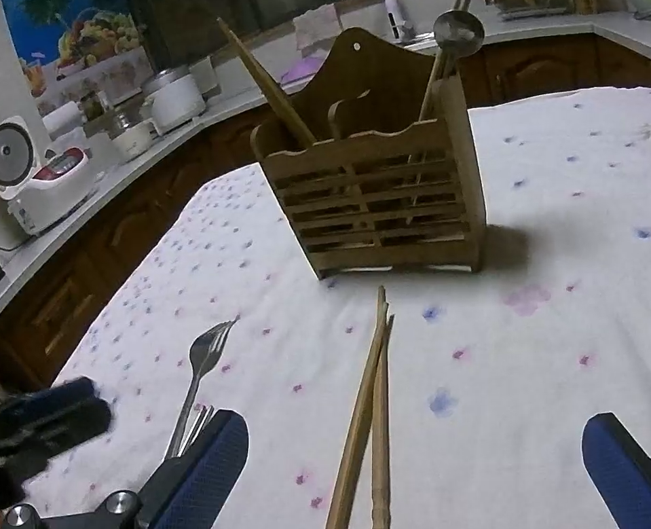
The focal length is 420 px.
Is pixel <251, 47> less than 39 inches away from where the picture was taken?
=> no
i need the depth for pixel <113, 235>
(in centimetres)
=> It's roughly 118.3 centimetres from the lens.
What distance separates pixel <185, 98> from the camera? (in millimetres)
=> Approximately 1744 millimetres.
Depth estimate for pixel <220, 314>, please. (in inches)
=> Approximately 15.0 inches.
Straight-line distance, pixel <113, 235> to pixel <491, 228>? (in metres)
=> They're about 1.177 metres apart.
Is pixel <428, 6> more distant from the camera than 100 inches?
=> no
